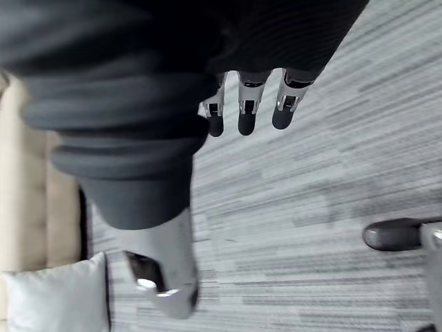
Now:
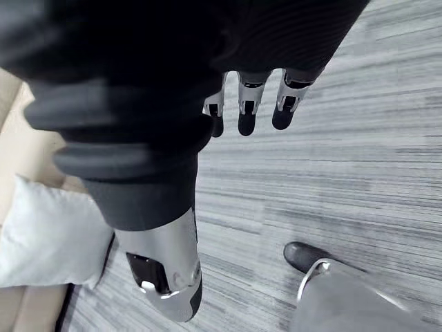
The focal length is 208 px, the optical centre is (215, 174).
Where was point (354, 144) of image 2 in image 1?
[244, 145]
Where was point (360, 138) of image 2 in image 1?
[246, 139]
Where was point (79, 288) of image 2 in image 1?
out of view
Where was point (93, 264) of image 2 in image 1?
[99, 320]
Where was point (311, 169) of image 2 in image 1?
[225, 173]
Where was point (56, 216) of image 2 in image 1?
[49, 293]
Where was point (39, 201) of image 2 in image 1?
[30, 287]
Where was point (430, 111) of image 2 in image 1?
hidden
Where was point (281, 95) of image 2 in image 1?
on the gripper
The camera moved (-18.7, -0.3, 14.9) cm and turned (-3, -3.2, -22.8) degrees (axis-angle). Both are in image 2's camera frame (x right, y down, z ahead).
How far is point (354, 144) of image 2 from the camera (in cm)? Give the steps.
In image 1: (244, 145)
Lens distortion: small
With the camera's turn undone = (244, 145) rotated by (3, 3.2, 22.8) degrees = (267, 150)
Parallax in x = 267 - 354 = -87 px
Pixels from centre = 267 - 215 = 52 px
Depth = (focal length · move right - pixels from centre · move ahead) / parallax = (208 · (-18.7) - 52 · 14.9) / (-87) = (-3889.6 - 774.8) / (-87) = -4664.4 / (-87) = 53.6 cm
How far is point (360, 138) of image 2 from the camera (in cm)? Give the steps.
In image 1: (246, 139)
Lens distortion: small
With the camera's turn undone = (246, 139) rotated by (3, 3.2, 22.8) degrees = (272, 145)
Parallax in x = 272 - 360 = -88 px
Pixels from centre = 272 - 215 = 57 px
Depth = (focal length · move right - pixels from centre · move ahead) / parallax = (208 · (-18.7) - 57 · 14.9) / (-88) = (-3889.6 - 849.3) / (-88) = -4738.9 / (-88) = 53.9 cm
